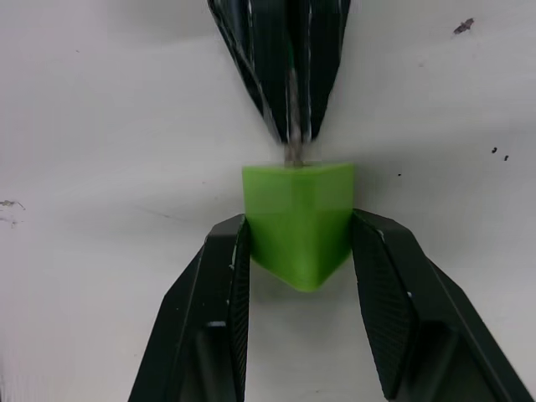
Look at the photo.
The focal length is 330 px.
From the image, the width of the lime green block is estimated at 1.1 inches.
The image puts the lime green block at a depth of 3.1 inches.
